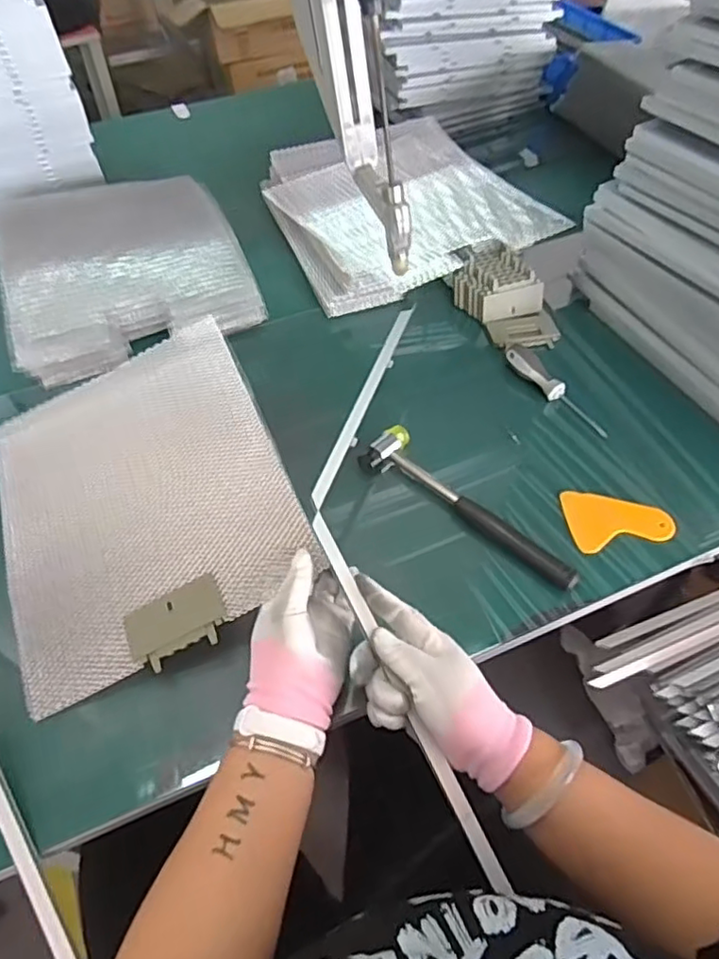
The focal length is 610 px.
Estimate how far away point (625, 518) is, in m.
0.61
